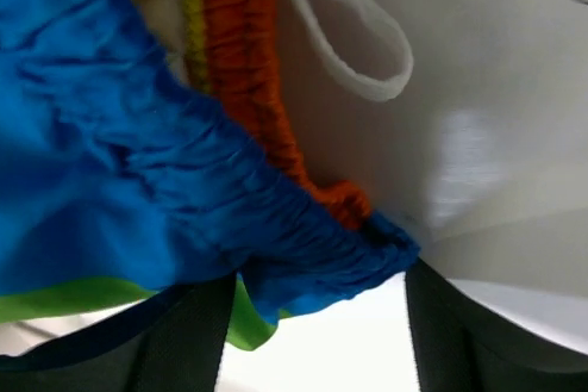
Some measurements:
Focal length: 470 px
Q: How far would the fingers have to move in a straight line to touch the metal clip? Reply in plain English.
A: I can't spot any metal clip.
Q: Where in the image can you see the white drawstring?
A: (339, 30)
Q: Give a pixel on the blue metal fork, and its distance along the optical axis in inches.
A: I don't see a blue metal fork.
